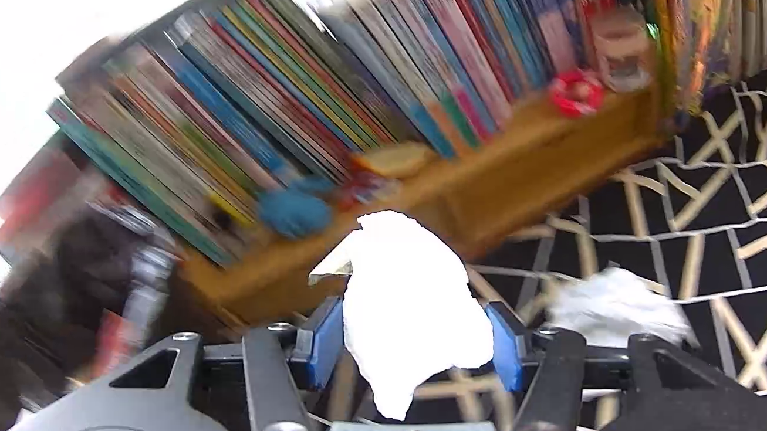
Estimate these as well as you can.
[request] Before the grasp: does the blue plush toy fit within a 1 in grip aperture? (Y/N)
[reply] N
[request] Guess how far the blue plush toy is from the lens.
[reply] 14.6 in
